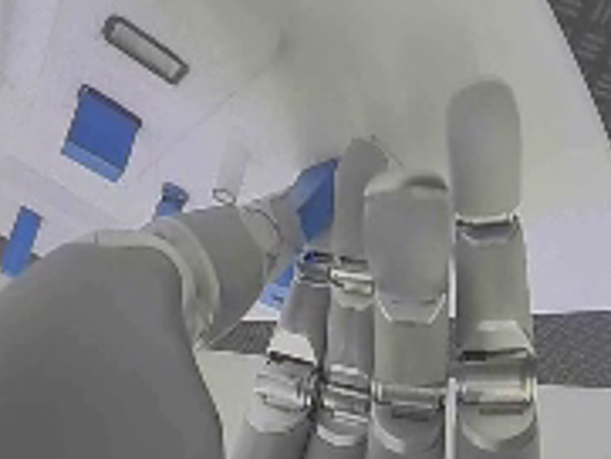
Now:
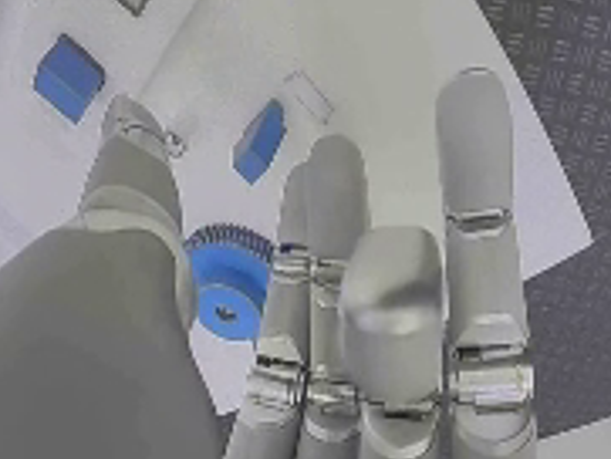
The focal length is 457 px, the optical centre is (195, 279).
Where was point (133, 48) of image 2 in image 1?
[174, 110]
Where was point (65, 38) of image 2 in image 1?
[90, 89]
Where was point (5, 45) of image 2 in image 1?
[19, 70]
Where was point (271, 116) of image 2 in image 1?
[336, 181]
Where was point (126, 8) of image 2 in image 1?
[159, 76]
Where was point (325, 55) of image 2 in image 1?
[404, 131]
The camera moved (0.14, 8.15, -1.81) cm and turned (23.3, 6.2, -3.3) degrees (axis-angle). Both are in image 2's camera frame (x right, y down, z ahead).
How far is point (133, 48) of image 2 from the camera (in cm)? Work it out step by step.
Same point in image 1: (174, 110)
Lens distortion: too large to triangulate
Estimated depth: about 15.7 cm
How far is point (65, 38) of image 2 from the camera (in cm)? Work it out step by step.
Same point in image 1: (90, 89)
Lens distortion: too large to triangulate
Estimated depth: about 16.1 cm
